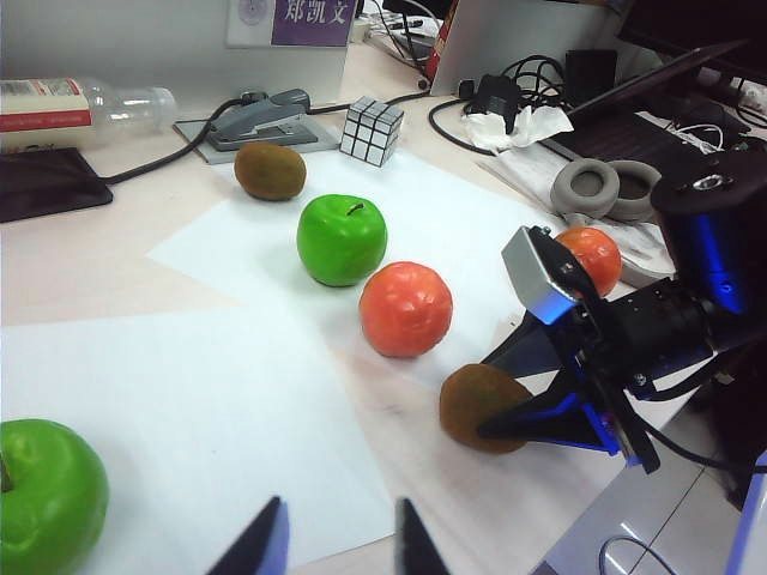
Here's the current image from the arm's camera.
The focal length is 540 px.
How far is it, along the gripper's heading, from the fingertips to the apple at <342, 228>?
=> approximately 35.4 centimeters
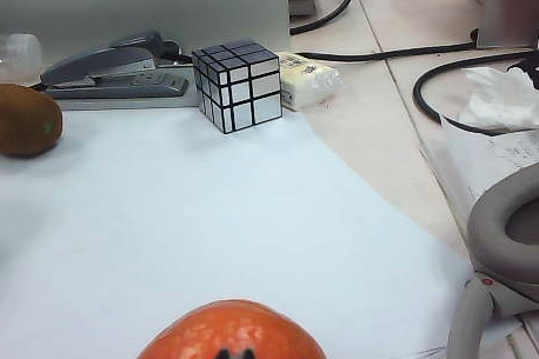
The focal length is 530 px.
How far is it, along the gripper's heading, from the fingertips to the kiwi?
=> approximately 29.7 centimeters
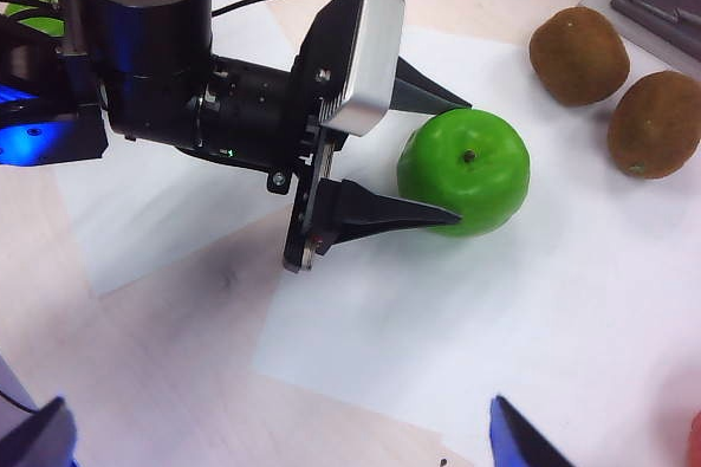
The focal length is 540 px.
How far is it, along the gripper's heading, from the fingertips to the grey stapler?
=> approximately 36.8 centimeters
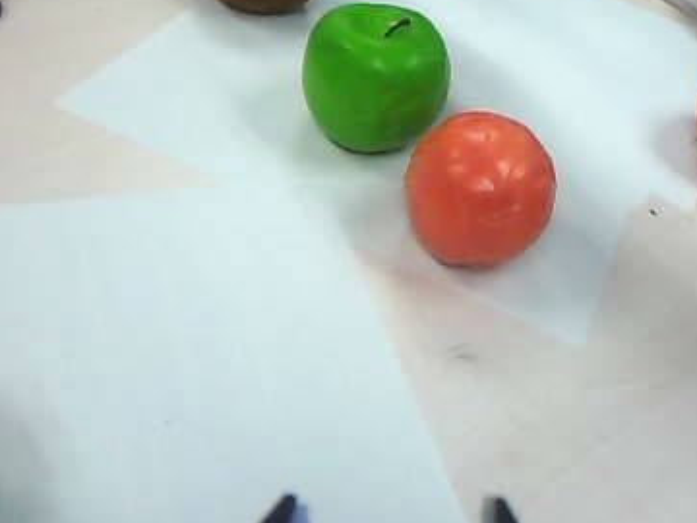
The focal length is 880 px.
How far is it, along the gripper's heading, from the fingertips to the apple at <374, 59>?
=> approximately 35.3 centimeters
